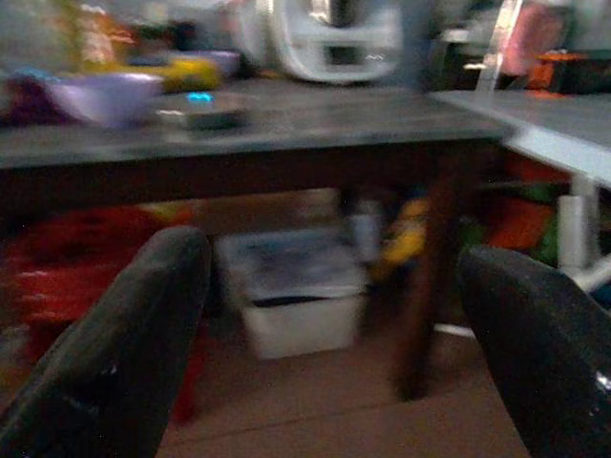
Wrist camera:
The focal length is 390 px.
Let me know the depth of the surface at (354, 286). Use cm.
99.0
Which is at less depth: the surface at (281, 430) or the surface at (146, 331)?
surface at (146, 331)
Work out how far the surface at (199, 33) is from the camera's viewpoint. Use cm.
101.0
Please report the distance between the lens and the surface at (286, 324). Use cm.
103.5
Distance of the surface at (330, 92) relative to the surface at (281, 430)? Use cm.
78.9
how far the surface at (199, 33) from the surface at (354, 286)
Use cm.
77.6
